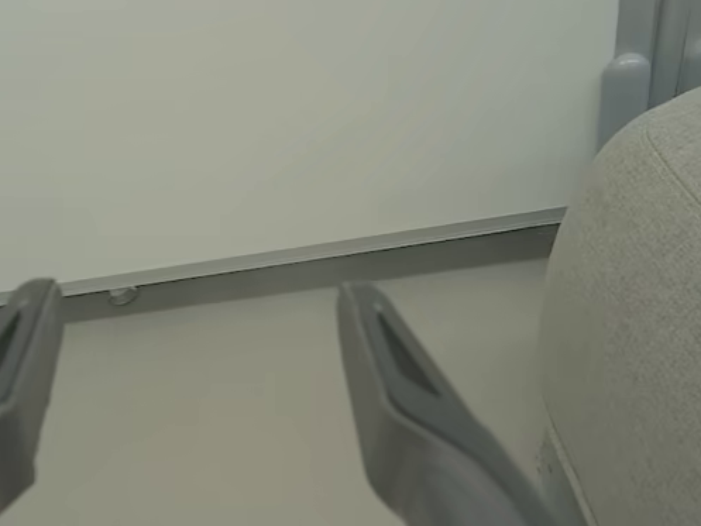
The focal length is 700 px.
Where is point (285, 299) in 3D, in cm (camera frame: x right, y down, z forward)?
(-7.1, 4.1, 77.5)

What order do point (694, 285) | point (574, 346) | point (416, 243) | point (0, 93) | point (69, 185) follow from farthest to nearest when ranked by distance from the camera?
point (416, 243) → point (69, 185) → point (0, 93) → point (574, 346) → point (694, 285)

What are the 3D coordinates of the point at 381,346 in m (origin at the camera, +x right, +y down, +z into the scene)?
(0.004, 0.012, 0.100)

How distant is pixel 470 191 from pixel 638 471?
40.0 cm

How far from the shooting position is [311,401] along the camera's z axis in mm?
664

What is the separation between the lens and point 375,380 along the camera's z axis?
95 mm

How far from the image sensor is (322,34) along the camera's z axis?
0.598 m

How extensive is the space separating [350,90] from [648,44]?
0.808ft

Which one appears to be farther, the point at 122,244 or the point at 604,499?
the point at 122,244

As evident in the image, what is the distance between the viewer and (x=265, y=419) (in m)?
0.649

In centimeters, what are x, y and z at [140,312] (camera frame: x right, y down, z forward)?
(-24.2, 6.0, 78.4)

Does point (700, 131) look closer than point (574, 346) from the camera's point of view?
Yes

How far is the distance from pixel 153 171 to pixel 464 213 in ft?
1.024

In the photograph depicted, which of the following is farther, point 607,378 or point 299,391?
point 299,391

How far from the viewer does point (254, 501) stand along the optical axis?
58.3 cm

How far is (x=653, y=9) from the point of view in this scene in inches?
24.76

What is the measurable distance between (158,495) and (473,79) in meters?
0.459

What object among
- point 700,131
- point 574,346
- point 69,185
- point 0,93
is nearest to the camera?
point 700,131

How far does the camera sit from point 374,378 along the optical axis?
0.095m

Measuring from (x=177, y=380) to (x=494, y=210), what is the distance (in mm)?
360

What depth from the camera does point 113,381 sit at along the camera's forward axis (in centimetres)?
70.1

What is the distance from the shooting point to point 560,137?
0.691 metres

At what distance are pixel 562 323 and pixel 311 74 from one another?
1.005 ft
